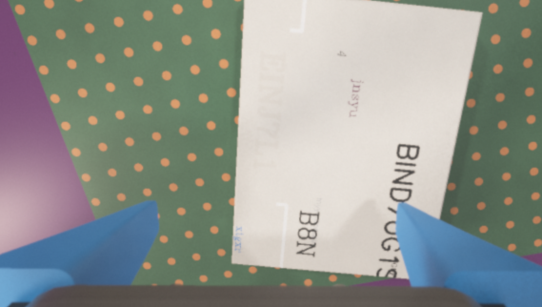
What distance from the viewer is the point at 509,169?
19.1 centimetres

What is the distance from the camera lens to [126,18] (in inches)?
7.35

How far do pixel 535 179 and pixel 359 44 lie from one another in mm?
112

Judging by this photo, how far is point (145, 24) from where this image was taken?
0.612ft

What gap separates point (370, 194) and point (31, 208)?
0.532 ft

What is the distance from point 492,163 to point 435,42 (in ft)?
0.242

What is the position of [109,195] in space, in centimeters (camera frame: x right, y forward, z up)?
(-7.6, 21.7, -2.0)

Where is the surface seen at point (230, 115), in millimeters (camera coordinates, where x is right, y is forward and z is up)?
(-18, 197, 17)

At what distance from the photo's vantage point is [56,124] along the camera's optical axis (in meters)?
0.207

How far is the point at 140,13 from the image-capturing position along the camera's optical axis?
18.5 cm

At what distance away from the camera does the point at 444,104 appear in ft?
0.520

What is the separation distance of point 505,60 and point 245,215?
12.9 centimetres

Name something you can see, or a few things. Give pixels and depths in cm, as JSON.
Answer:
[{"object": "box", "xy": [344, 127], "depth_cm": 16.6}]

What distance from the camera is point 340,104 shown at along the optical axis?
0.163m

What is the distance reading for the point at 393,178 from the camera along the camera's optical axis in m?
0.171
